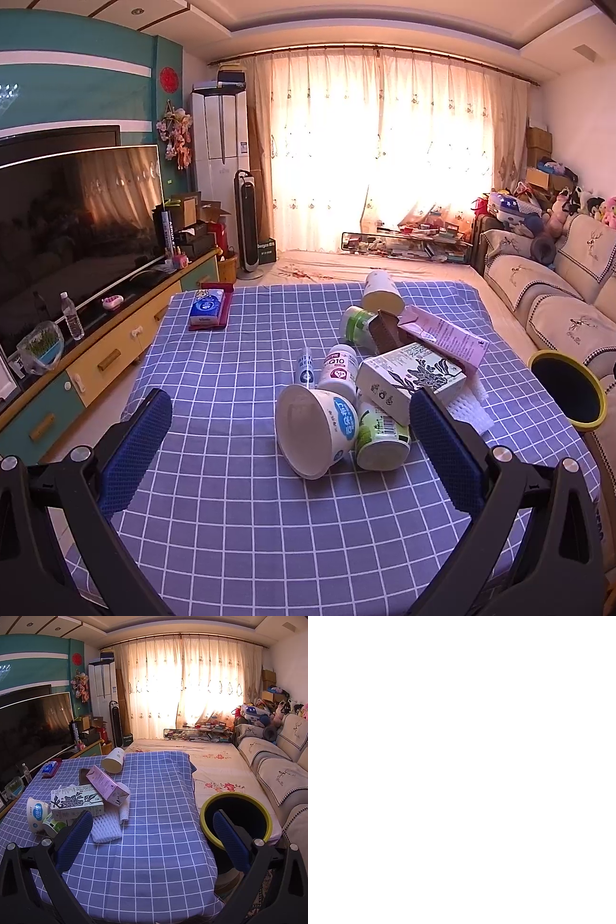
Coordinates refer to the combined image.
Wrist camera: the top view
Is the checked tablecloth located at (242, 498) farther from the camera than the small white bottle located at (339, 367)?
no

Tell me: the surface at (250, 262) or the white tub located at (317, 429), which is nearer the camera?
The nearer one is the white tub located at (317, 429).

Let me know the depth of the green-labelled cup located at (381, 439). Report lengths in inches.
I'd estimate 9.5 inches.

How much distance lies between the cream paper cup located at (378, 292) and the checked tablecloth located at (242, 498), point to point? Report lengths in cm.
I'd say 38.7 centimetres.

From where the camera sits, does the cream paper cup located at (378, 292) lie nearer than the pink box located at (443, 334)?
no

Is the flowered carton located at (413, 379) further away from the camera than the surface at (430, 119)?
no

